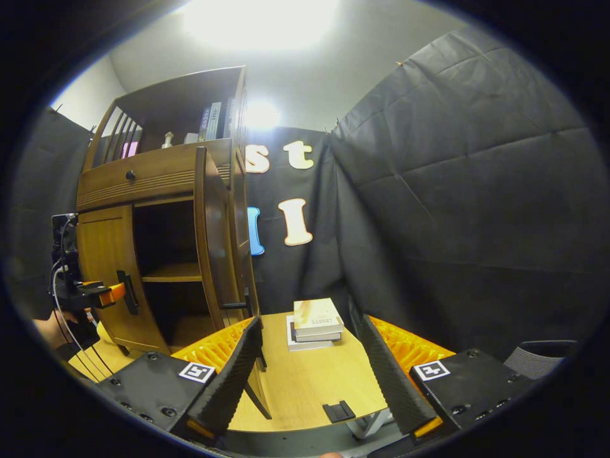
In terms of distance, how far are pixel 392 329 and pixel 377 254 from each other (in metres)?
0.94

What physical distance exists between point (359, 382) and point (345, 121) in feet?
4.96

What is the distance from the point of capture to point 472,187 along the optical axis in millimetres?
417

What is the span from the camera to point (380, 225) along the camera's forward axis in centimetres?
92.1

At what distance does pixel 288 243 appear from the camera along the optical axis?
1.24 m

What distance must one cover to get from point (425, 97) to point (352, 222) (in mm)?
844

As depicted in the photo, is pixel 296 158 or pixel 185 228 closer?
pixel 185 228

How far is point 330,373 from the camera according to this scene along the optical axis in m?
0.47

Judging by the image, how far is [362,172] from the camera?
102.0 centimetres

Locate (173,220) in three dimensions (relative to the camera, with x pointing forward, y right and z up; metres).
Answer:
(0.772, -0.585, 0.047)

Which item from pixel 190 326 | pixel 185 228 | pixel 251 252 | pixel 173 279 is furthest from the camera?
pixel 251 252

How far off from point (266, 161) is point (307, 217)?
51.5 cm

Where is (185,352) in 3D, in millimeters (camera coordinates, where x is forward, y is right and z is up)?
(77, -66, -75)

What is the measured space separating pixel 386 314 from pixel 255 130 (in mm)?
1595

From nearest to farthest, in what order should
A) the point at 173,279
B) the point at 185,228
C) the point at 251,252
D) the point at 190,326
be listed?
1. the point at 173,279
2. the point at 190,326
3. the point at 185,228
4. the point at 251,252

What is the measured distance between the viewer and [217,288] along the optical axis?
0.20m

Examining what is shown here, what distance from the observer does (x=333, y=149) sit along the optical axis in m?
1.39

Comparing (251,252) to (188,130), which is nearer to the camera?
(188,130)

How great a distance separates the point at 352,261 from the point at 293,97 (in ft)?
4.85

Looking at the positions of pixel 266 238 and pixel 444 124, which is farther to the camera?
pixel 266 238

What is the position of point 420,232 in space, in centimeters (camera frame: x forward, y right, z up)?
(64.6, 41.3, -1.2)

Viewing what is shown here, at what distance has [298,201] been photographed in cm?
129.9

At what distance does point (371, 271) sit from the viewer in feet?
3.31
